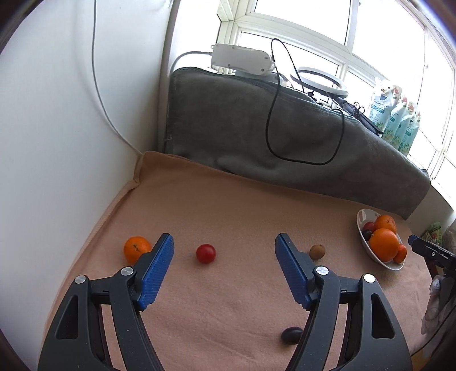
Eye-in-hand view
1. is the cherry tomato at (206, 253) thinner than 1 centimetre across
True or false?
false
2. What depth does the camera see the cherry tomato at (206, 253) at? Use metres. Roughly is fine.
Around 0.20 metres.
